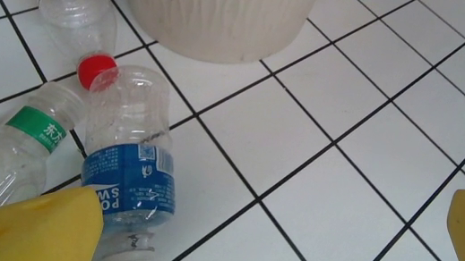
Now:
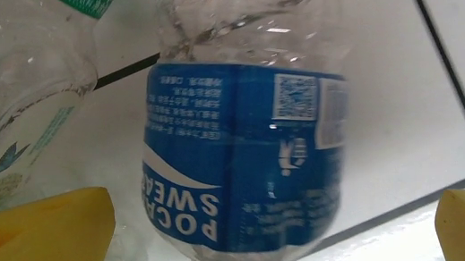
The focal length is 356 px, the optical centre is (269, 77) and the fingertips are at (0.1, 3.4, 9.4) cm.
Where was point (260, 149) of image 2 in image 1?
[134, 168]
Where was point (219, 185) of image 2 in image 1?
[118, 183]
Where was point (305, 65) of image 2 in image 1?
[149, 143]
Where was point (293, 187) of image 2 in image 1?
[148, 182]
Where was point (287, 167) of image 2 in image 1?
[145, 174]
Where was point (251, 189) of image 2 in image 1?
[131, 182]
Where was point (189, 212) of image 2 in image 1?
[106, 199]
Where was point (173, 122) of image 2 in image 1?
[98, 168]
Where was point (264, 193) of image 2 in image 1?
[137, 183]
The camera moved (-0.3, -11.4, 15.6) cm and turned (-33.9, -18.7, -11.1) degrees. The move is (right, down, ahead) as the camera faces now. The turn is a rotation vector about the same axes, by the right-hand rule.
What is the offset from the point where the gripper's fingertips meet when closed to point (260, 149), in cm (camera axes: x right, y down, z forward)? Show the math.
Match in image 1: (134, 168)
Lens distortion: small
Corrected for the turn = (134, 168) rotated by (33.9, 18.7, 11.1) degrees = (262, -65)
Shift in y = -65 - 149 = -214 px
Pixels from centre = -65 - 77 = -142 px
Depth = (focal length * move down - pixels from centre * move ahead) / shift = (356 * (-11.4) - (-142) * 15.6) / (-214) = (-4058.4 - (-2215.2)) / (-214) = -1843.2 / (-214) = 8.6 cm
Right of the camera = (x - centre x) * depth / focal length = (260 - 269) * 8.6 / 356 = -0.2 cm
Down from the camera = (y - centre y) * depth / focal length = (149 - 77) * 8.6 / 356 = 1.7 cm
Offset = (right, down, depth) - fingertips = (-0.2, 1.7, 8.6) - (0.1, 3.4, 9.4) = (-0.3, -1.7, -0.8) cm
Would the fingertips close on that exact spot? no
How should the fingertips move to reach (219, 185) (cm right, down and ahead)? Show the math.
Match in image 1: (118, 183)
Lens distortion: small
Corrected for the turn = (118, 183) rotated by (33.9, 18.7, 11.1) degrees = (247, -53)
Shift in y = -53 - 185 = -238 px
Pixels from centre = -53 - 77 = -130 px
Depth = (focal length * move down - pixels from centre * move ahead) / shift = (356 * (-11.4) - (-130) * 15.6) / (-238) = (-4058.4 - (-2028)) / (-238) = -2030.4 / (-238) = 8.5 cm
Right of the camera = (x - centre x) * depth / focal length = (219 - 269) * 8.5 / 356 = -1.2 cm
Down from the camera = (y - centre y) * depth / focal length = (185 - 77) * 8.5 / 356 = 2.6 cm
Offset = (right, down, depth) - fingertips = (-1.2, 2.6, 8.5) - (0.1, 3.4, 9.4) = (-1.3, -0.8, -0.9) cm
Would the fingertips close on that exact spot? maybe
